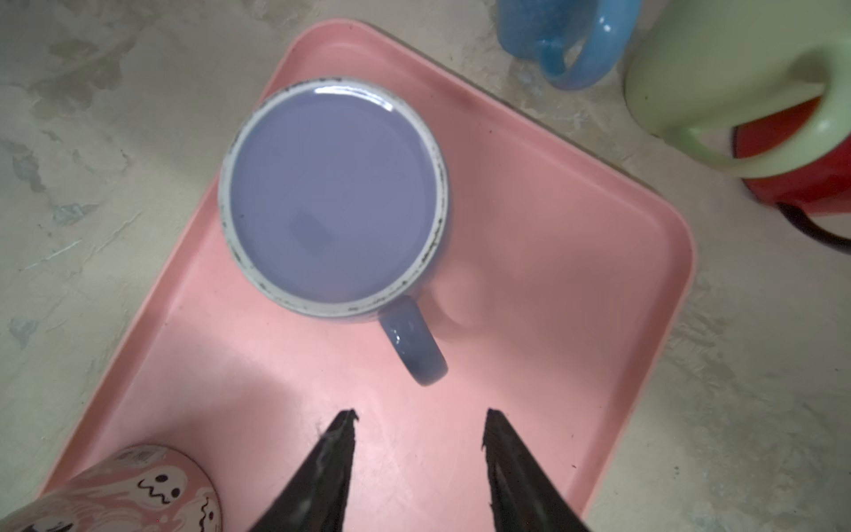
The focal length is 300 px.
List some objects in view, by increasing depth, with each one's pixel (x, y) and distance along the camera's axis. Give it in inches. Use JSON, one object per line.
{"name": "blue-grey mug", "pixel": [333, 195], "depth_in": 3.9}
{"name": "pink ghost-patterned mug", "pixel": [140, 488], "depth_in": 5.7}
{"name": "blue mug", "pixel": [541, 31], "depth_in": 6.2}
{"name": "pink tray", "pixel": [561, 280], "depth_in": 7.2}

